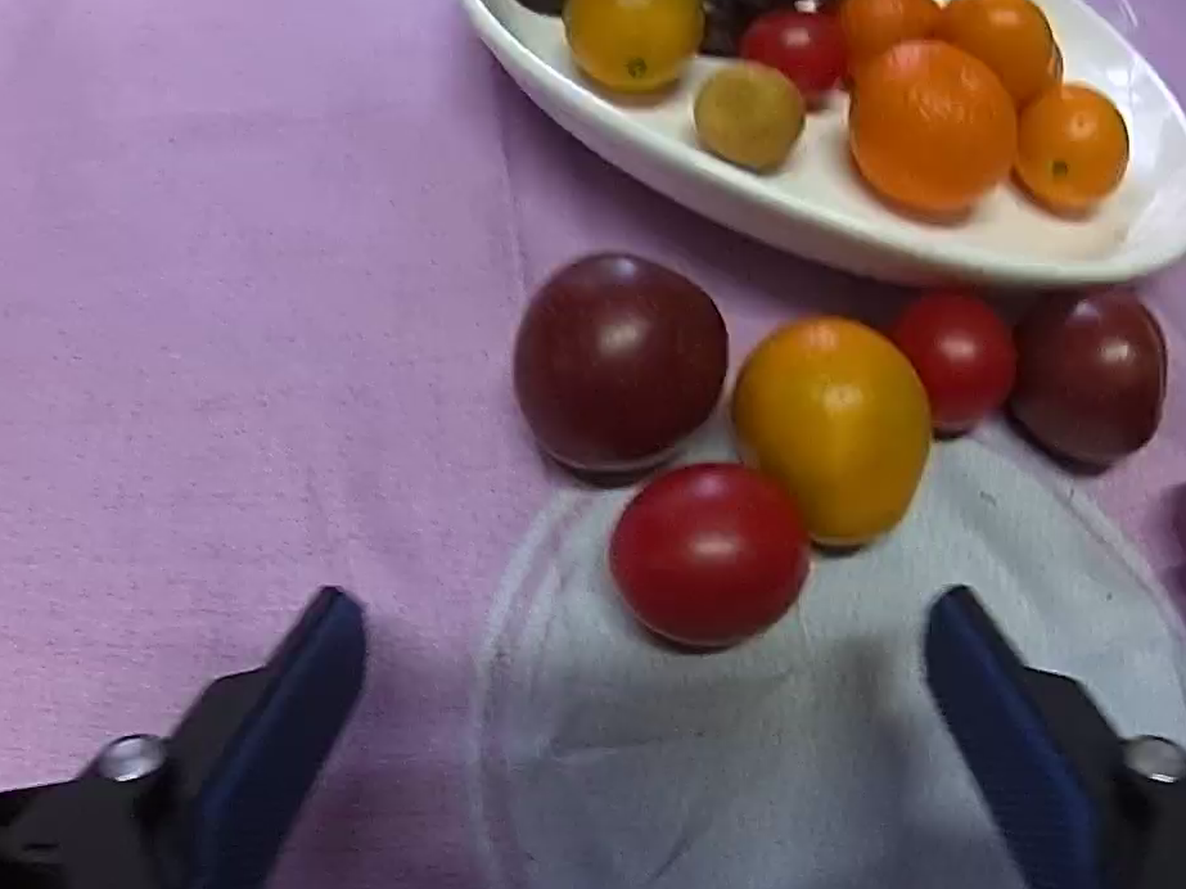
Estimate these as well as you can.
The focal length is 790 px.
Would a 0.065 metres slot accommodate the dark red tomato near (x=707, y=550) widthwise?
yep

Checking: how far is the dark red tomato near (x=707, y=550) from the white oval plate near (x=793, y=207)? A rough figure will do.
7 centimetres

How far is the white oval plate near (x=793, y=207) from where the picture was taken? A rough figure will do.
15 centimetres

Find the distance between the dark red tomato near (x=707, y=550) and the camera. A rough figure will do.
12 centimetres

